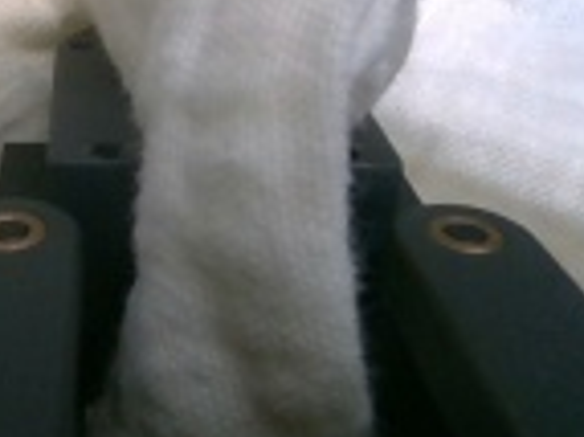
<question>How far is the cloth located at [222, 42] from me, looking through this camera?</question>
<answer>3.2 inches</answer>
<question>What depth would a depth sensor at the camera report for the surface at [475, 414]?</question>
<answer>2.6 inches</answer>
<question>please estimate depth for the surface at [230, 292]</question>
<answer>3.0 inches</answer>
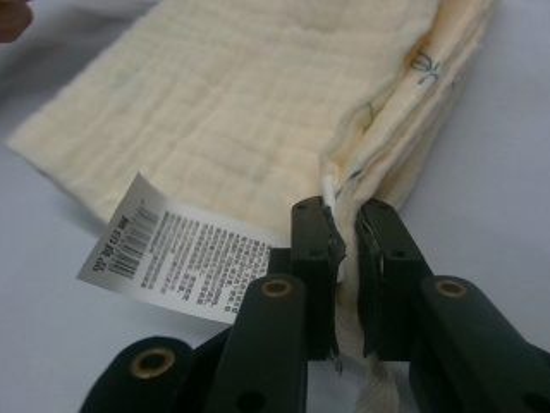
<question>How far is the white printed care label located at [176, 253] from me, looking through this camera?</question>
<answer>4.2 inches</answer>
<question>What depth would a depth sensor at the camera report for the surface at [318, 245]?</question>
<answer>3.2 inches</answer>
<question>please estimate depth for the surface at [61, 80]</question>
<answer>8.6 inches</answer>
